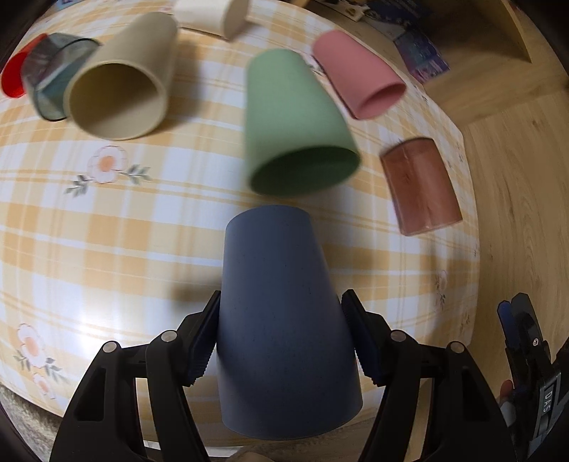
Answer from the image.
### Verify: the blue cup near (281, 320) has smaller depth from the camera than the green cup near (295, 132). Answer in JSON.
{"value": true}

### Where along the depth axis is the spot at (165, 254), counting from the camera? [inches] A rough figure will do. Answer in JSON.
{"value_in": 5}

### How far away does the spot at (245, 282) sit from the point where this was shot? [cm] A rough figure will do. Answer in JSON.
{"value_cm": 9}

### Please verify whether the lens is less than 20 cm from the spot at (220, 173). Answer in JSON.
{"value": true}

